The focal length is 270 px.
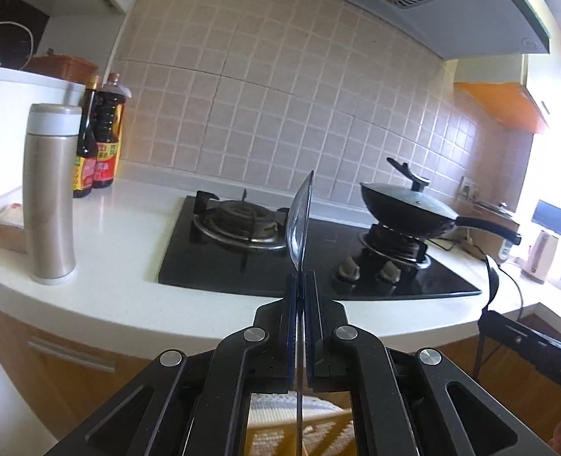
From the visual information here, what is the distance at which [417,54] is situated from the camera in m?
0.771

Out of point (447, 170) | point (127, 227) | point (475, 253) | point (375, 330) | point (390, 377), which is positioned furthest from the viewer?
point (447, 170)

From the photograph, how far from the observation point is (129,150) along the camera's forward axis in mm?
696

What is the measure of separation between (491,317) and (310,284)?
0.151m

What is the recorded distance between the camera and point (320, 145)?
2.737 feet

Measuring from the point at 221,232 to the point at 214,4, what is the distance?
694 millimetres

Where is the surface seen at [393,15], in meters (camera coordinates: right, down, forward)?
(0.389, -0.755, 0.662)

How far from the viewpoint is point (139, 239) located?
0.411 metres

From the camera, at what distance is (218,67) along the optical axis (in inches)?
26.45

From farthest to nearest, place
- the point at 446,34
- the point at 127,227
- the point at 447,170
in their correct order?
the point at 447,170, the point at 446,34, the point at 127,227

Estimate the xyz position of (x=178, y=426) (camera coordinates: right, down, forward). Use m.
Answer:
(-0.028, 0.053, 0.053)

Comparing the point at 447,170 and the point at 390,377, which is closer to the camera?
the point at 390,377

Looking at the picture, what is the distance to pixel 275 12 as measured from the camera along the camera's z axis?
63.3 centimetres

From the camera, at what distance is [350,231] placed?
0.782m

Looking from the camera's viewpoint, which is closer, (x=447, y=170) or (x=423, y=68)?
(x=423, y=68)

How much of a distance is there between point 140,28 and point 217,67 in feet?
0.984

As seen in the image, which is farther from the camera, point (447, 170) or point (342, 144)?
point (447, 170)

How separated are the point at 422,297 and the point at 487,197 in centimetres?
111.0

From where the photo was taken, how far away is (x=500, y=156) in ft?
3.451

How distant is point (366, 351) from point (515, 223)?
1193 millimetres

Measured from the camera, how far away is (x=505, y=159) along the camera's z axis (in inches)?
40.55

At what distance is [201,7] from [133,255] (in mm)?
736

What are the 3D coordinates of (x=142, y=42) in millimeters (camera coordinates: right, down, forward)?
(-429, -543, 579)
